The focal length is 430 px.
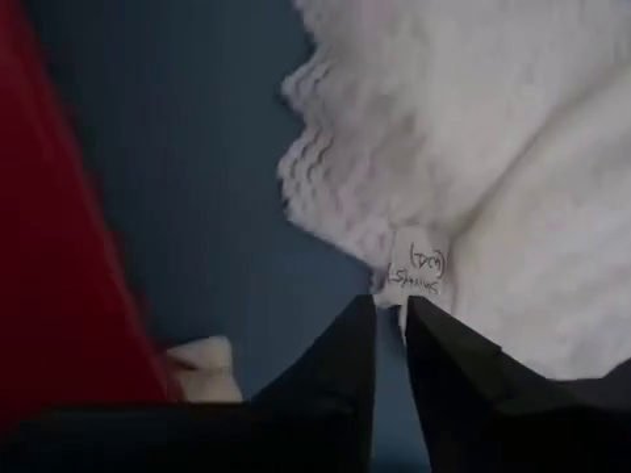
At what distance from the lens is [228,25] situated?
9.61 inches

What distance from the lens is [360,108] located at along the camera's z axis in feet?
0.87

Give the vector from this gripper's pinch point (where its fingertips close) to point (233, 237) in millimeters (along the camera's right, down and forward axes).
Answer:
(-70, -20, 151)

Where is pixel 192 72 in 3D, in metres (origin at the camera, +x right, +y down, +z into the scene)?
(-0.067, -0.090, 0.243)

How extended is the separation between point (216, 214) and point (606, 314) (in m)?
0.27

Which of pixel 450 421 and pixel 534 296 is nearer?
pixel 450 421

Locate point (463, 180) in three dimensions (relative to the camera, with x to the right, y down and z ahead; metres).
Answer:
(0.102, -0.038, 0.285)

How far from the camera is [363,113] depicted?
26.5cm

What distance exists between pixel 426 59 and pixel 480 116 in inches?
2.11

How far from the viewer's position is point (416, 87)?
0.27m

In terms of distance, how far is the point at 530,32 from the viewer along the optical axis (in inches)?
11.08

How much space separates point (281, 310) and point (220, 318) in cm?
3.7

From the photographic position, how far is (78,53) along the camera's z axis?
0.23 m

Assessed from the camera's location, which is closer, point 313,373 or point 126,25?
point 313,373

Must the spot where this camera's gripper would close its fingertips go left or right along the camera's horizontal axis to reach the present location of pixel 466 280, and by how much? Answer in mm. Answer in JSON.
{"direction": "right", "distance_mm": 83}

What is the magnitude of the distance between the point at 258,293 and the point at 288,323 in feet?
0.09

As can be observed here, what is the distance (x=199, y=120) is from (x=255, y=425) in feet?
0.77

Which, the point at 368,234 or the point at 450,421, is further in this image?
the point at 368,234

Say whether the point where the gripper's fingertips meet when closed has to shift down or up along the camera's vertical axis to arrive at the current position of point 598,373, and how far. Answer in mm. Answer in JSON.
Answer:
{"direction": "down", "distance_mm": 76}

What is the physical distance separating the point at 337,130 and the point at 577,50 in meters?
0.19

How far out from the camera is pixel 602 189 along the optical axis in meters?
0.28

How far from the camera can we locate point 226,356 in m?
0.27

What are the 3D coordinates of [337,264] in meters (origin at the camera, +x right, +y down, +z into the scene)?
(0.015, 0.018, 0.274)

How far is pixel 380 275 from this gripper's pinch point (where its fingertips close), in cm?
17.4

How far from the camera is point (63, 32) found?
22.9 cm
